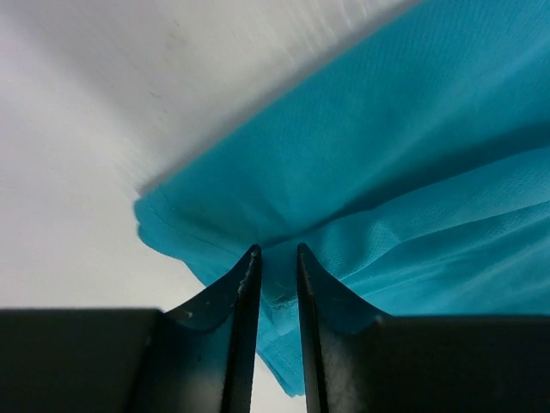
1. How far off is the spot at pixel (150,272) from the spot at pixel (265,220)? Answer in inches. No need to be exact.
3 in
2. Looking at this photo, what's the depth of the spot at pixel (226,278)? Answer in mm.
101 mm
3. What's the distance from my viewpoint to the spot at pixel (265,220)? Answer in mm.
152 mm
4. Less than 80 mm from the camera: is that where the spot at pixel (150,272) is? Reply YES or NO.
NO
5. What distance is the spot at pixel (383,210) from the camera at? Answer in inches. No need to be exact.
6 in
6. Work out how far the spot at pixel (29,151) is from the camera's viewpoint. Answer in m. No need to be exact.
0.14 m
